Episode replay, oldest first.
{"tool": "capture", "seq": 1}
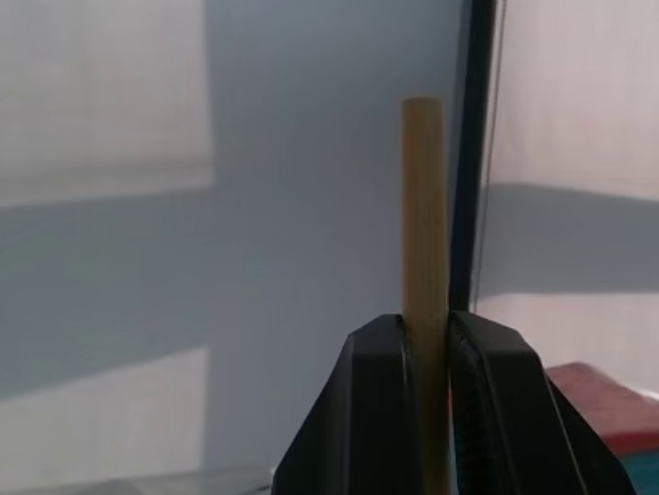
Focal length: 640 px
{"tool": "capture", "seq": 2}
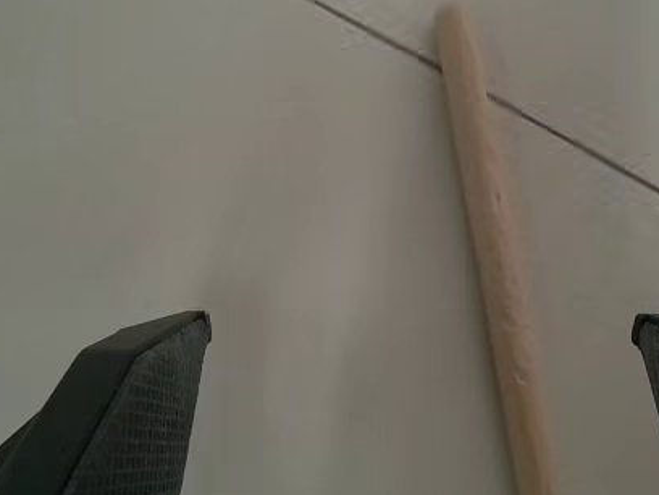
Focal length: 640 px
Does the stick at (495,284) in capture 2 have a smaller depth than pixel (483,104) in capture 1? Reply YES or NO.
YES

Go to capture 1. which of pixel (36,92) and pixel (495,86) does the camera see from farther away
pixel (495,86)

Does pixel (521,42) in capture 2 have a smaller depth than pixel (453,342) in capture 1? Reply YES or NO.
NO

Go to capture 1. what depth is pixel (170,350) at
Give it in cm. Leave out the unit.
71.9

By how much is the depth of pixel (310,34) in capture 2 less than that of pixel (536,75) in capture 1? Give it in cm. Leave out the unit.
74.0

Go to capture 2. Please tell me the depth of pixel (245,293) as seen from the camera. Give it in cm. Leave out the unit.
12.6

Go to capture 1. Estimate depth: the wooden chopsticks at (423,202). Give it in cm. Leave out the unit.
10.2

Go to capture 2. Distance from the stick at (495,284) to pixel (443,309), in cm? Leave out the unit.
1.2

